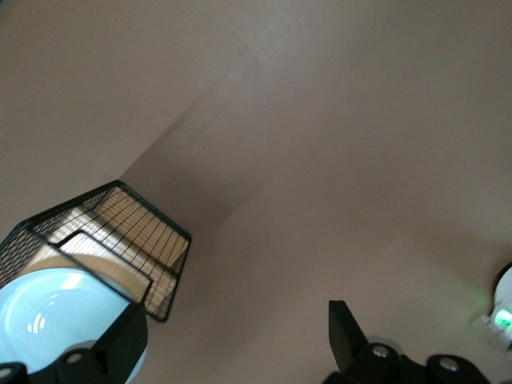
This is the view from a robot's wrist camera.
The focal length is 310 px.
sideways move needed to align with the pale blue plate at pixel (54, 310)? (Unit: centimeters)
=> 21.4cm left.
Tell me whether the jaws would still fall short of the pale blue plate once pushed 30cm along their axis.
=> No.
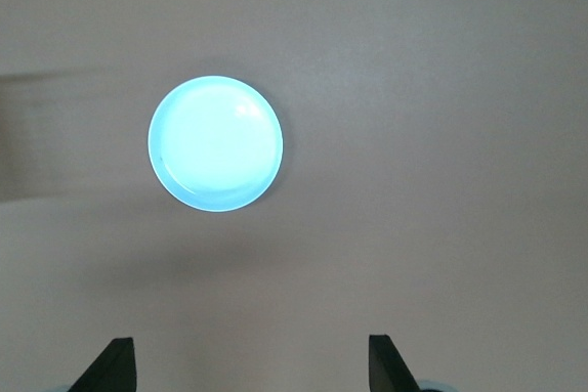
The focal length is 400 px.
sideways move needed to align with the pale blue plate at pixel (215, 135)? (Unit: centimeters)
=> 7.3cm left.
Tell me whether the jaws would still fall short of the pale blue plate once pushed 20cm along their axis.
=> Yes.
